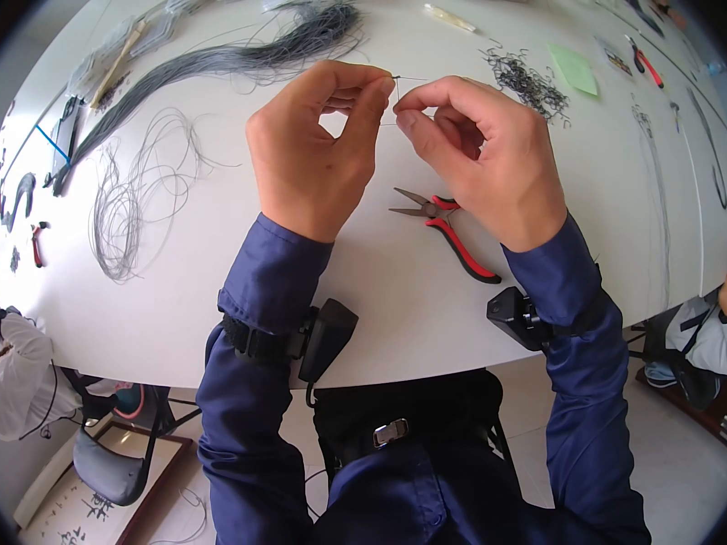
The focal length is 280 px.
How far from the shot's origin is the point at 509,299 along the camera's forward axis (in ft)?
0.67

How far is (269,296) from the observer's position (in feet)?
0.54

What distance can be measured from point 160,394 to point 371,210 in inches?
35.01

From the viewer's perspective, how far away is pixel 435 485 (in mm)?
209

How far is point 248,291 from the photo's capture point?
164 mm

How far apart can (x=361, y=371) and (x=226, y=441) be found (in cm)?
14.1

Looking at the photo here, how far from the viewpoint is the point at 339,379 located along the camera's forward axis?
25.1 centimetres

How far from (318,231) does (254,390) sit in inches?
5.28

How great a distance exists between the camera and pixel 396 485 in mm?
229

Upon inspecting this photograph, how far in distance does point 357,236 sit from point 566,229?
0.16m

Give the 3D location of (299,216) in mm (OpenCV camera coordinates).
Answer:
(-35, -31, 149)

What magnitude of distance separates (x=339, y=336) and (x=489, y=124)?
0.17 m

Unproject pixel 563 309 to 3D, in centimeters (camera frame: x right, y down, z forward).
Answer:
(14.1, 2.4, 15.8)

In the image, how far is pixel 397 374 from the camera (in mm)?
247

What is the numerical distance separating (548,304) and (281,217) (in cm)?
18.9

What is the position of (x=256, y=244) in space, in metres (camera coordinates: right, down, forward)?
(-0.065, -0.018, 0.162)

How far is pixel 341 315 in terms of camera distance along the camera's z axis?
0.21 meters

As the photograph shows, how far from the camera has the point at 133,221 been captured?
23.6 cm
